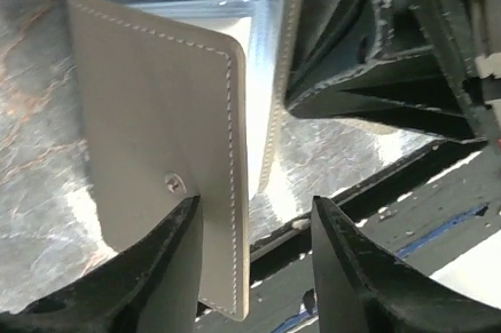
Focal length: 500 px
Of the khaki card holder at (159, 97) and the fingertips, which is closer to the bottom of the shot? The fingertips.
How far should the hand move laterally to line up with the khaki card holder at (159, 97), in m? Left: 0.028 meters.
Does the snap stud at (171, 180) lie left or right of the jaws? Left.
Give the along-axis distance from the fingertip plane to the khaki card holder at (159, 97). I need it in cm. Approximately 2.2 centimeters.
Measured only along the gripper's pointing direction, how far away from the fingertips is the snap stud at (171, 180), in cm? Approximately 1.1 centimeters.
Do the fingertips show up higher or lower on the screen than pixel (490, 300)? Higher.
